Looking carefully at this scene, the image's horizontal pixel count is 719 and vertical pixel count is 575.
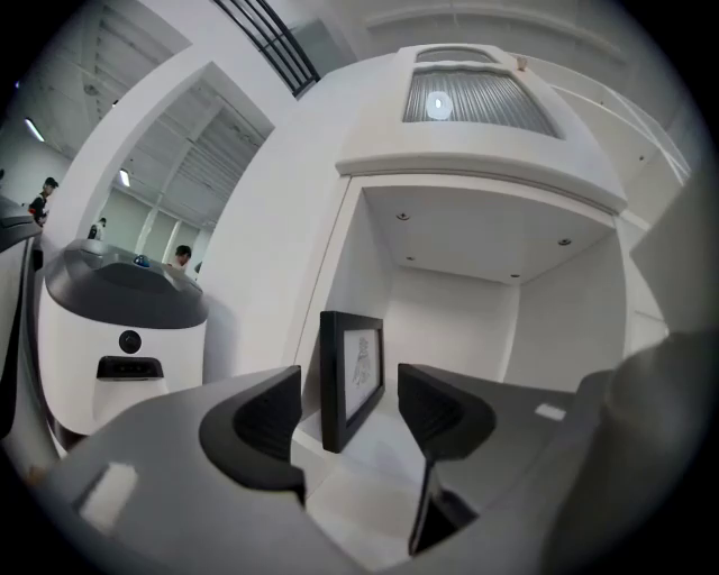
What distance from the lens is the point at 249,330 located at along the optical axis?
513 mm

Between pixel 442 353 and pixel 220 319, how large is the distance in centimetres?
81.6

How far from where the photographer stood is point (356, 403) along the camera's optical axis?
0.495 ft

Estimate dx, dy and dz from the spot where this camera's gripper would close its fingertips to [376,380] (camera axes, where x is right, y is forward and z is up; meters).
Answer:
(0.020, 0.109, -0.081)

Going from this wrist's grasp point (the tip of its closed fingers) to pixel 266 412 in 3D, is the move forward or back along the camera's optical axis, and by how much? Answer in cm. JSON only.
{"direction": "back", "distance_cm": 5.3}

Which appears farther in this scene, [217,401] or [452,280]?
[452,280]

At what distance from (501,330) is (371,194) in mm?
331

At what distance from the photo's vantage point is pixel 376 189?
0.482 ft

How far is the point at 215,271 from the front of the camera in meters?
0.73

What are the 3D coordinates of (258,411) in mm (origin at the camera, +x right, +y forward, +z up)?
(-39, 52, -50)

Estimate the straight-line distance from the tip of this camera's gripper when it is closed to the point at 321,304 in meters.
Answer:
0.06

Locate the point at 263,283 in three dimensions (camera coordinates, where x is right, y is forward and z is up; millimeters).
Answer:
(-319, 534, 5)

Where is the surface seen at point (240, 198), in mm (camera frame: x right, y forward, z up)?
(-679, 811, 510)

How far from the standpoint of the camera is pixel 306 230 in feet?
1.67

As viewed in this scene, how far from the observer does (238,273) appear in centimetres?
61.5

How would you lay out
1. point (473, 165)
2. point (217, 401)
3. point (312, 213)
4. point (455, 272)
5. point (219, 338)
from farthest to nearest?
point (219, 338) → point (312, 213) → point (455, 272) → point (473, 165) → point (217, 401)

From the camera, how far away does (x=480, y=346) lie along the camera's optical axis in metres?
0.27

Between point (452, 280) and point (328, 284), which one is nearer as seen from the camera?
point (328, 284)

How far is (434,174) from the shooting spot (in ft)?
0.41

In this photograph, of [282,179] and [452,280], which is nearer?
[452,280]

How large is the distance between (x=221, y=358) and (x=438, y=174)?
2.828ft

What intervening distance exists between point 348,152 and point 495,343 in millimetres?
382

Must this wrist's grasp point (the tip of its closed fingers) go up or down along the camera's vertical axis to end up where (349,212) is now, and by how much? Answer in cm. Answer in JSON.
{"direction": "up", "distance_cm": 11.9}

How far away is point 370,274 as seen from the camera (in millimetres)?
215

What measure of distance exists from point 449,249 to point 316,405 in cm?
25.2

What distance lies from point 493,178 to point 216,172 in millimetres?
3180

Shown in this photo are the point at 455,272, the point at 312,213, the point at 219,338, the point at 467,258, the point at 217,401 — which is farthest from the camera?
the point at 219,338
